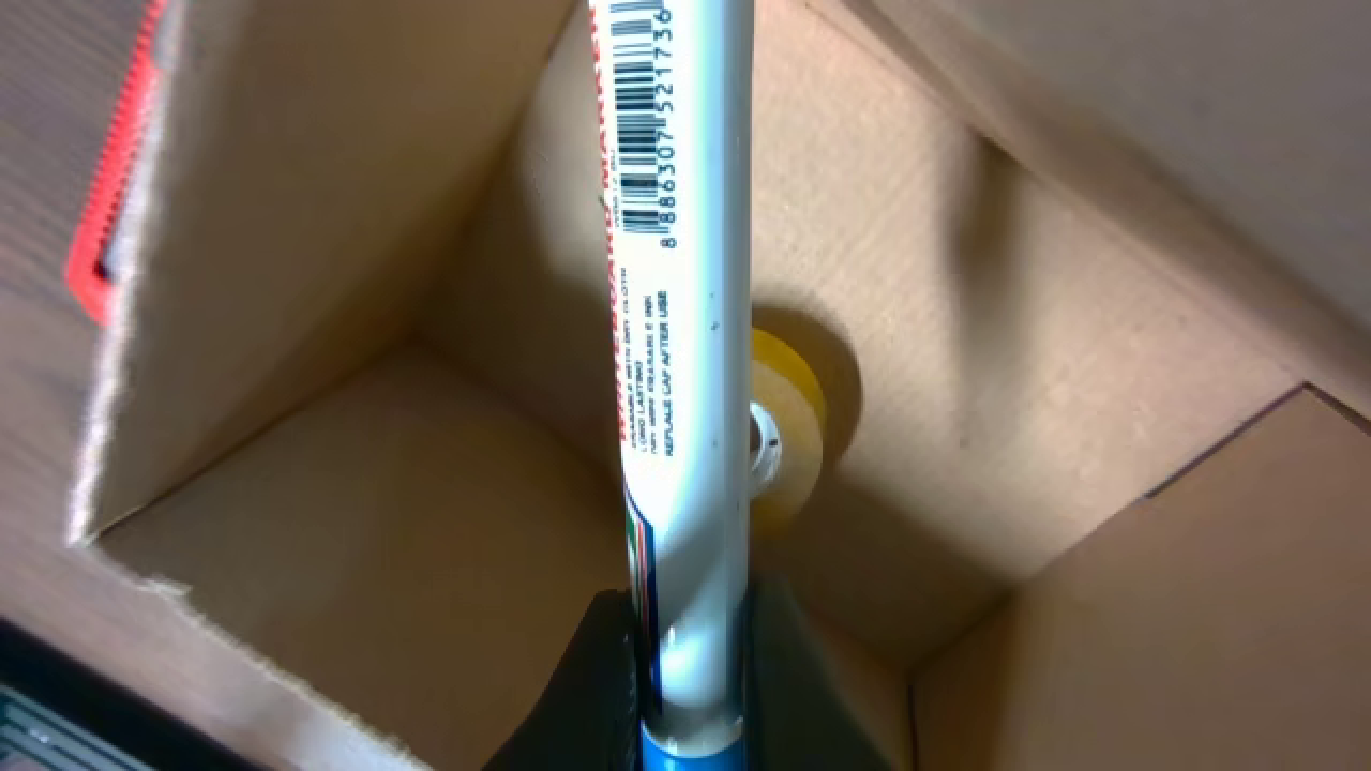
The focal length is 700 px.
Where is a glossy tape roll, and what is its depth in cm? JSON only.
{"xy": [787, 405], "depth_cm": 17.1}
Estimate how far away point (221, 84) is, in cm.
8.0
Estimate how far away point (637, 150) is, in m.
0.06
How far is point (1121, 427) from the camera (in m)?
0.17
